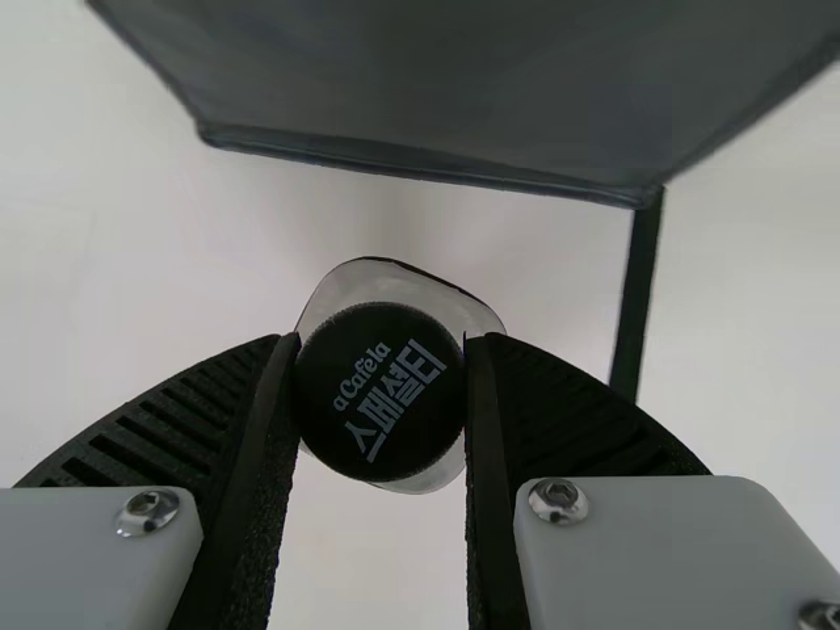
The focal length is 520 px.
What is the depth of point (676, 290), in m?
0.33
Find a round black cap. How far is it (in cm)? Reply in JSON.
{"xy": [377, 397], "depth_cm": 10.6}
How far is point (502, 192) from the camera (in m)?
0.33
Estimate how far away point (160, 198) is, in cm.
33.6
